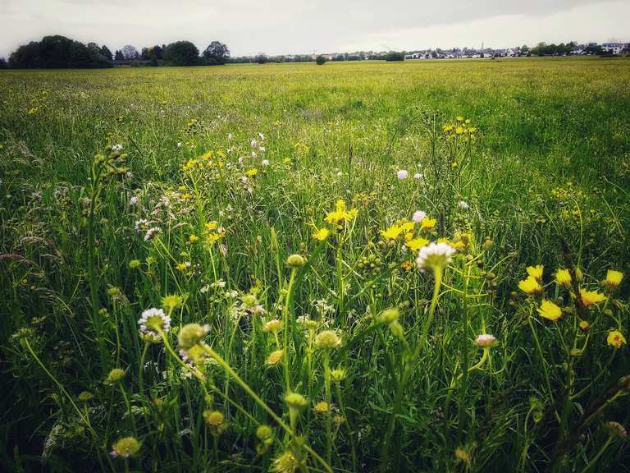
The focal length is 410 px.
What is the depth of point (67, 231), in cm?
34.8
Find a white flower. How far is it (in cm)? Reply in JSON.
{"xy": [435, 255], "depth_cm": 30.4}
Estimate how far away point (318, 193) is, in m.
0.363
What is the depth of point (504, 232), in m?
0.350
